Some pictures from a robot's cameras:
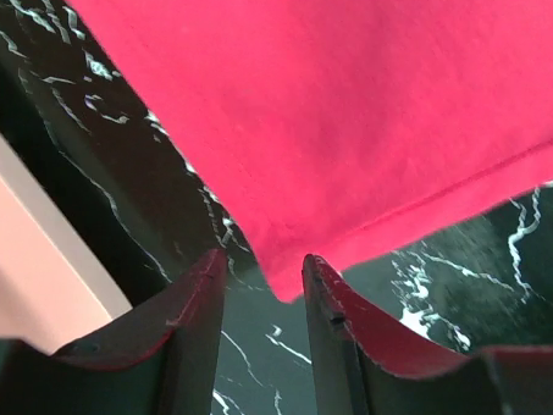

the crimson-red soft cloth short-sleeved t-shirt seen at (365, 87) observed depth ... 16.9 cm
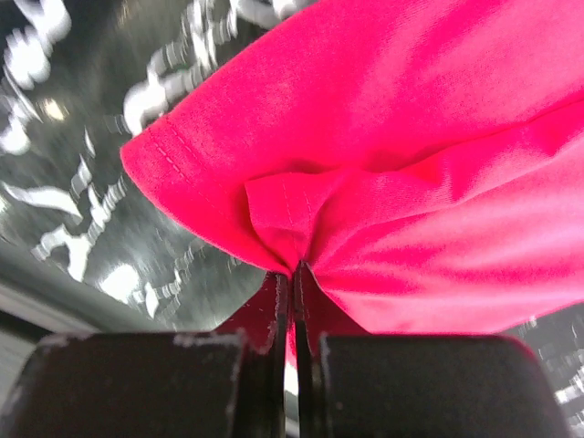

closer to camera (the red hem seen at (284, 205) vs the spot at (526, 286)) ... the red hem seen at (284, 205)
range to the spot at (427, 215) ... 14.3 cm
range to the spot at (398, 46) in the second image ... 11.2 cm
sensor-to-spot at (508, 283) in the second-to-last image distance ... 18.5 cm
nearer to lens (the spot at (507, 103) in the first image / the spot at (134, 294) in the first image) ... the spot at (507, 103) in the first image
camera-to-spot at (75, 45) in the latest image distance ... 10.5 cm
